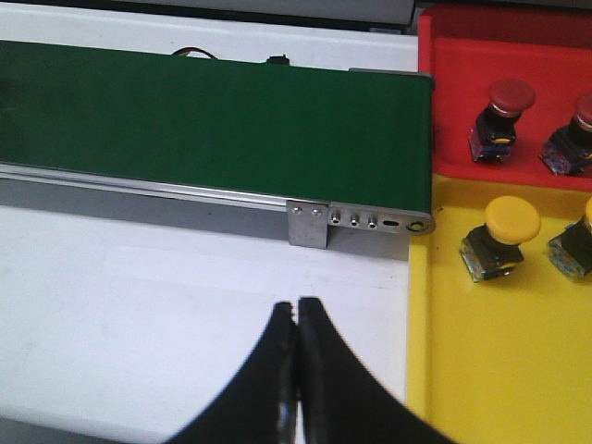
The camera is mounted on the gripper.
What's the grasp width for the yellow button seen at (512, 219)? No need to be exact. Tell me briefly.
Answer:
Somewhere near 36 millimeters.
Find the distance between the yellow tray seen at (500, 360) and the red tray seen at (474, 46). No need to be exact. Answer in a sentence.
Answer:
I'd say 365 millimeters.
